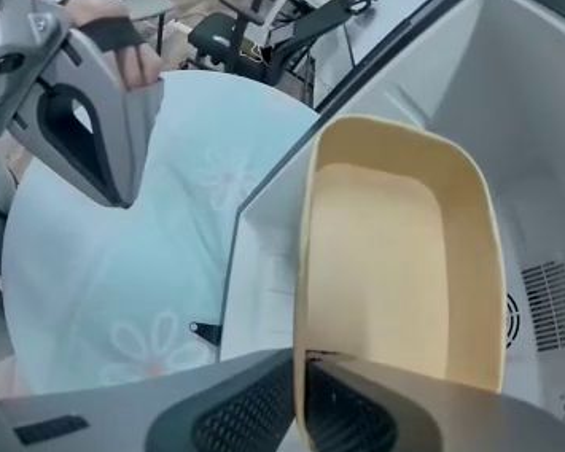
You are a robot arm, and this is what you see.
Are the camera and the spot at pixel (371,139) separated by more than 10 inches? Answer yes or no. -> no
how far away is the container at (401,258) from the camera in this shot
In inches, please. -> The container at (401,258) sits about 5.6 inches away.
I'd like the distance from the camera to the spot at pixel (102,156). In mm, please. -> Around 133 millimeters.
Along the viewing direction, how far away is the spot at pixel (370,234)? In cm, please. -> Its depth is about 14.5 centimeters.
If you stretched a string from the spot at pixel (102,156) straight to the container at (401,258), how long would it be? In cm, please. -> approx 20.4 centimeters
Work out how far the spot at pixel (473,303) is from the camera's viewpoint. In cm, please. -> Roughly 12.3 centimeters.
